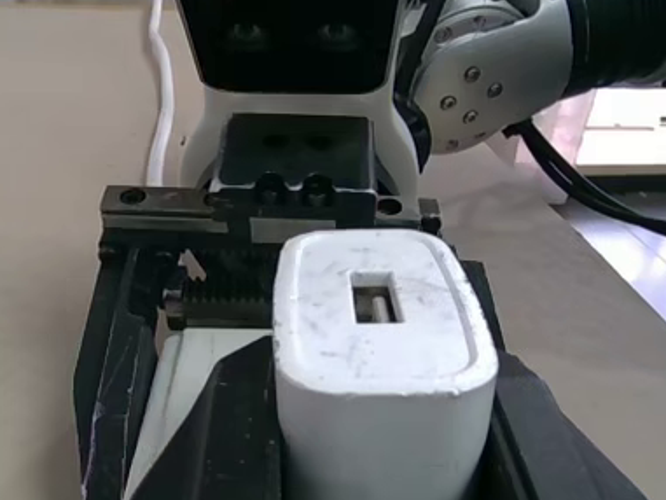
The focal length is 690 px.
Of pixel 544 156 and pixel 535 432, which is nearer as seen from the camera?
pixel 535 432

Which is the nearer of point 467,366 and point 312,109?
point 467,366

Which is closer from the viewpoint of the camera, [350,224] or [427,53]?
[350,224]

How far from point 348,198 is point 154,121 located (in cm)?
23.3

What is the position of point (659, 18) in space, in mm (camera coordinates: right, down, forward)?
(111, -79, 247)

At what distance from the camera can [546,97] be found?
261 millimetres

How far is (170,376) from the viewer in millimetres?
138

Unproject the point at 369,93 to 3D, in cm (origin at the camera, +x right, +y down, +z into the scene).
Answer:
(0.8, -3.4, 15.6)

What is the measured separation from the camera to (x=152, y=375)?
145 millimetres

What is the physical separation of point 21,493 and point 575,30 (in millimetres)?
221

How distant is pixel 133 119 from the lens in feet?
1.161

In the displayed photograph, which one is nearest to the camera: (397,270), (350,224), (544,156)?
(397,270)

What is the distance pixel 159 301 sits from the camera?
0.157 metres

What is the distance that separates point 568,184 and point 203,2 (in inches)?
7.95

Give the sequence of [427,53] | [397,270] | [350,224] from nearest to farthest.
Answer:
[397,270], [350,224], [427,53]

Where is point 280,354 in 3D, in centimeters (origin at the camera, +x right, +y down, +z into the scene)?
(-0.5, 1.1, 7.0)

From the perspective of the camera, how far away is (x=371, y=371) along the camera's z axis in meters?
0.067

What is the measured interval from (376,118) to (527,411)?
102 mm

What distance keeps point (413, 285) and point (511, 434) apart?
0.021 m

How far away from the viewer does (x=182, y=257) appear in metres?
0.163

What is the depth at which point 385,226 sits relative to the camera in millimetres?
157

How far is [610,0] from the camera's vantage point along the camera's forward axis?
0.793 feet

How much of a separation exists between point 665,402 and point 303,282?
6.16 inches
